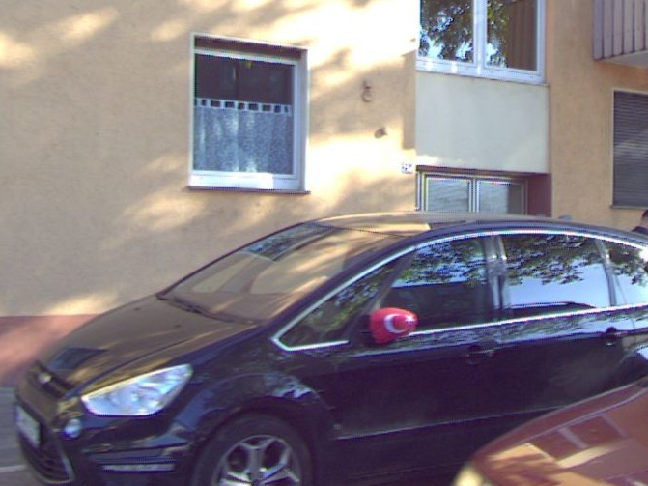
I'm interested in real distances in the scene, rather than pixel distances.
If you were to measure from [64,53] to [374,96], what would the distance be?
3383mm

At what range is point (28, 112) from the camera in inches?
336

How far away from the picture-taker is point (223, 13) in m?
9.45

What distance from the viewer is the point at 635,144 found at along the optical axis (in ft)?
41.3

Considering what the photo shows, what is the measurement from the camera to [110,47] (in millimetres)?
8859

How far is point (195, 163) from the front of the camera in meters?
9.49

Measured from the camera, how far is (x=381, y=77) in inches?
410

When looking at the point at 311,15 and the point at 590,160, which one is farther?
the point at 590,160

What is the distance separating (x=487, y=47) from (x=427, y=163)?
2310mm

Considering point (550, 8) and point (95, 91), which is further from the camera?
point (550, 8)

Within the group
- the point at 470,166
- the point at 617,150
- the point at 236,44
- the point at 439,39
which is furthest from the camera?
the point at 439,39

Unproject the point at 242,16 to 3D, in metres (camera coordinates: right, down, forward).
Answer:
(-0.82, -2.19, 9.54)

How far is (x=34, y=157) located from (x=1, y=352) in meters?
1.68

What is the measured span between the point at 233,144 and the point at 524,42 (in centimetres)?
435

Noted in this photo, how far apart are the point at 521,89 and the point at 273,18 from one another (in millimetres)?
3459

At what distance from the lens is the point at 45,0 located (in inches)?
337

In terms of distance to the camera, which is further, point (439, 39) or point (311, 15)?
point (439, 39)

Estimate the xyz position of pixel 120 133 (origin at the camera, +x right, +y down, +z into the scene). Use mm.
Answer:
(-1919, -988, 8945)

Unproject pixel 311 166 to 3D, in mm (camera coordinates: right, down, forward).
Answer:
(-131, -775, 9996)

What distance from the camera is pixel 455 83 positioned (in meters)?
11.0

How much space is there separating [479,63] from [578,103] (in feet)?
4.98

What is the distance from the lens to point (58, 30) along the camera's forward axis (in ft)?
28.3

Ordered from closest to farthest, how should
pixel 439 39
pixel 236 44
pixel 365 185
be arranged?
1. pixel 236 44
2. pixel 365 185
3. pixel 439 39
